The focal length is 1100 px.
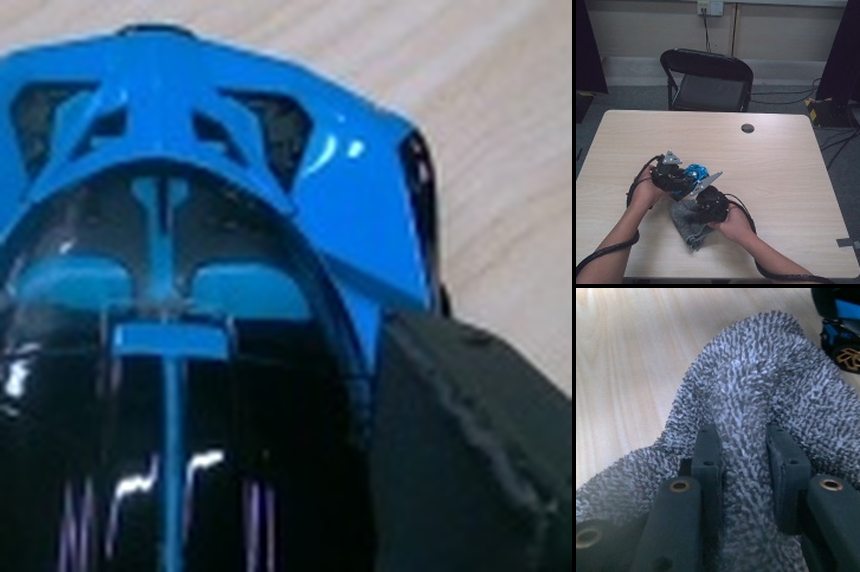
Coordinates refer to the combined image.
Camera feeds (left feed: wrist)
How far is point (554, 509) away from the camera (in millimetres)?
72

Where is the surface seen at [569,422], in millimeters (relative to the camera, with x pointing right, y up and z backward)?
(19, -10, -83)

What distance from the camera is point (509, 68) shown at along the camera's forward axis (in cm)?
19.0

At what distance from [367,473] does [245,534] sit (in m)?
0.014

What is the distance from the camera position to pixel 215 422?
0.305 ft

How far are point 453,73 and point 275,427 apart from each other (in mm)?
105

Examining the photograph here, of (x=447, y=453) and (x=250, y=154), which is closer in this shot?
(x=447, y=453)

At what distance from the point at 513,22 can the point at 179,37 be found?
0.071 m

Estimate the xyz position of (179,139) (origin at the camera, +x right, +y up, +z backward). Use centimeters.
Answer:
(-1.2, 1.7, -12.5)

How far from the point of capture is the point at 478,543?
79 millimetres

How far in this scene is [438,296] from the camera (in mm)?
119

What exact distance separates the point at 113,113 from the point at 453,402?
0.061 meters

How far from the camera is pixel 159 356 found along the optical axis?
0.309ft

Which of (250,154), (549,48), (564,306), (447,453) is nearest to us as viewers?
(447,453)

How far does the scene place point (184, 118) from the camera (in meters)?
0.129

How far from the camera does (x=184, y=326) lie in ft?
0.319

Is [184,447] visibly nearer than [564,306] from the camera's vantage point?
Yes
